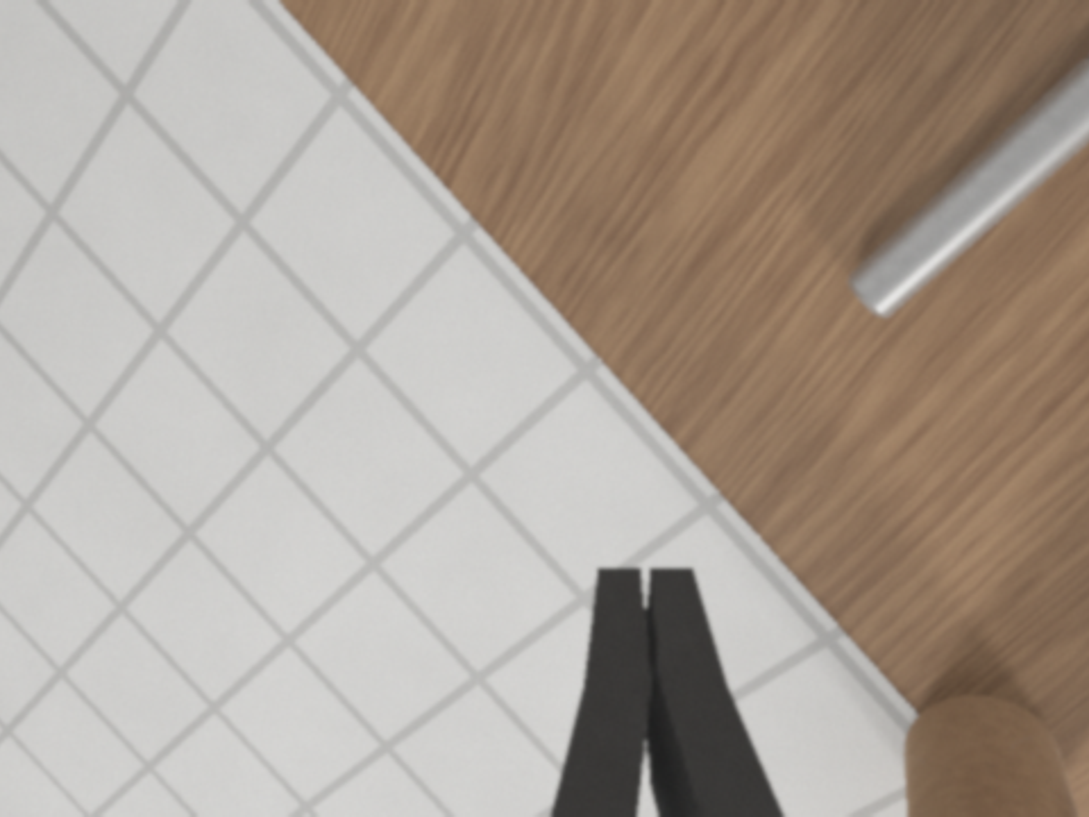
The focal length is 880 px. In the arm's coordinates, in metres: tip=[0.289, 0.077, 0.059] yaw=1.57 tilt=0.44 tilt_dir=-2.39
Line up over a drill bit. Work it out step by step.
Drill bit: pixel (1024, 155)
Going straight down, the gripper lands at: (715, 459)
Offset right in the image ≈ 0.046 m
Offset up in the image ≈ 0.061 m
Image right, in the arm's axes = (cos(yaw), sin(yaw)) = (cos(1.57), sin(1.57)) = (0.001, 1.000)
Image up, in the arm's axes = (-sin(yaw), cos(yaw)) = (-1.000, 0.001)
Move = offset right × image right + offset up × image up = 0.046 × (0.001, 1.000) + 0.061 × (-1.000, 0.001) = (-0.061, 0.046) m
Goal = tip + move = (0.289, 0.077) + (-0.061, 0.046) = (0.228, 0.123) m
Length of the move = √((-0.061)² + 0.046²) = 0.076 m
Lined up to begin with (within 0.02 m)? 0.076 ≥ 0.02, so no
